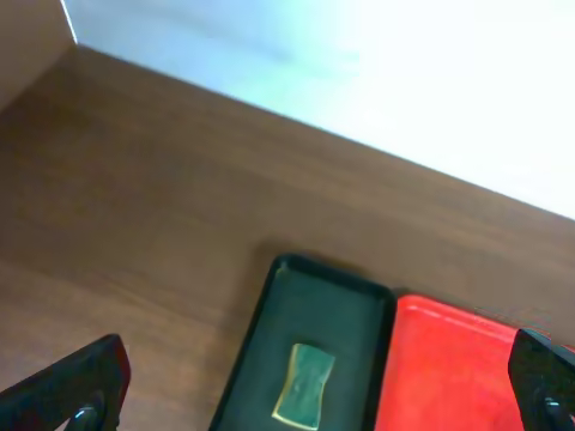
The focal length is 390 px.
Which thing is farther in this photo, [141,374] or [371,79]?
[371,79]

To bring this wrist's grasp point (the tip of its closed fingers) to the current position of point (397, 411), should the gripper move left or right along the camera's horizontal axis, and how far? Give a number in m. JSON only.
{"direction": "right", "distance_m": 0.138}

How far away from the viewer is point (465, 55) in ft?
1.816

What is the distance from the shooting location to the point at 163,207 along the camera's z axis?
62.2 cm

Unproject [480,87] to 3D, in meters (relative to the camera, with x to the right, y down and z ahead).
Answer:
(0.305, -0.201, 0.585)

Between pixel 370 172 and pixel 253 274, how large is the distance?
11.68 inches

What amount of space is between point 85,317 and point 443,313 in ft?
1.646

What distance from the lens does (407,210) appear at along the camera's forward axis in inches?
26.91

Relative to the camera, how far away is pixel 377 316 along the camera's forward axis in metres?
0.566

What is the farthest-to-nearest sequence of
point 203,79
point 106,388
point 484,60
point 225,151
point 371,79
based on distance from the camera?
point 203,79 → point 225,151 → point 371,79 → point 484,60 → point 106,388

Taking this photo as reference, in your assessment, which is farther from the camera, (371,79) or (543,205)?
(543,205)

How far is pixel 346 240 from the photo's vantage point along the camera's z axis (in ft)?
2.080

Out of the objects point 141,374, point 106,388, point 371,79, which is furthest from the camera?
point 371,79

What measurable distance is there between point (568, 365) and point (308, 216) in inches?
22.88

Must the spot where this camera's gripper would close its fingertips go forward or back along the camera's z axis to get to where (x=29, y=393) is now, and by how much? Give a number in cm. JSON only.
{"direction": "back", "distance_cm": 2.6}

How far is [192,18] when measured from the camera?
66.7 centimetres

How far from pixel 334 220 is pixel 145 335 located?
32.8 centimetres

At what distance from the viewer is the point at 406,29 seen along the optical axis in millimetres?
554

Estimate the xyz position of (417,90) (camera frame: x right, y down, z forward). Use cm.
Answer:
(21.6, -20.8, 62.7)

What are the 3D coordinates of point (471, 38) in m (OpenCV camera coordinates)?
(0.264, -0.254, 0.532)

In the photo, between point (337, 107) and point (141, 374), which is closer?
point (141, 374)

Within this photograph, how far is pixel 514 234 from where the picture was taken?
27.14 inches

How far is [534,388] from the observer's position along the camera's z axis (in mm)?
81

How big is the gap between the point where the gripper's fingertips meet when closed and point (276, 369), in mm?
451

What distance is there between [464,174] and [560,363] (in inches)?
28.77

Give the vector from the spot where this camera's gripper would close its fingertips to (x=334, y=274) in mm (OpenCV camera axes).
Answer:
(63, 53, 473)

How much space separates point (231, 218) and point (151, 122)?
0.239m
